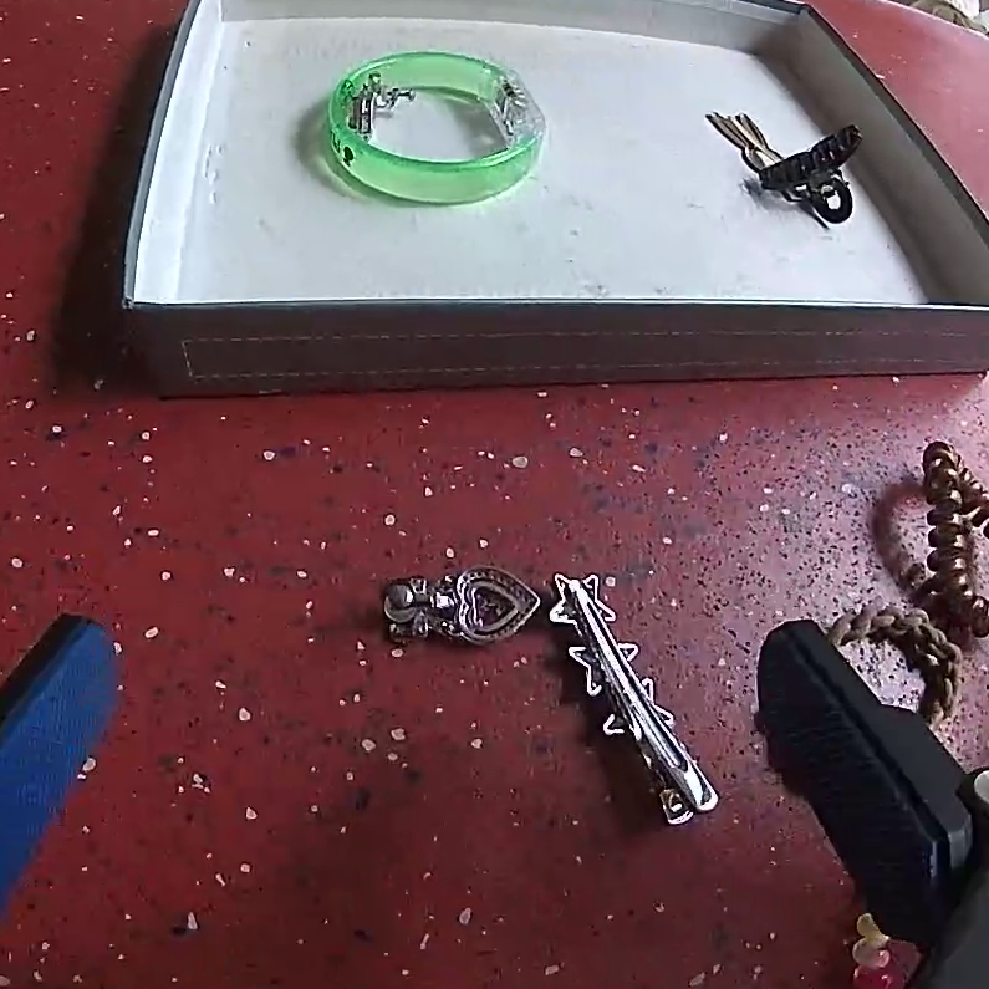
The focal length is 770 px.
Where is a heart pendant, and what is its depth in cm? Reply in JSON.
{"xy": [463, 605], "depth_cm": 16.7}
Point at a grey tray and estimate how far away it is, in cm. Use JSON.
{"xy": [576, 341], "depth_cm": 19.3}
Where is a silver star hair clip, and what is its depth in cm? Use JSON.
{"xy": [623, 697], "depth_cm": 15.6}
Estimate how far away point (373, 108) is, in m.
0.258
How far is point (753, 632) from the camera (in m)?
0.174
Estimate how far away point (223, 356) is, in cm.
18.3
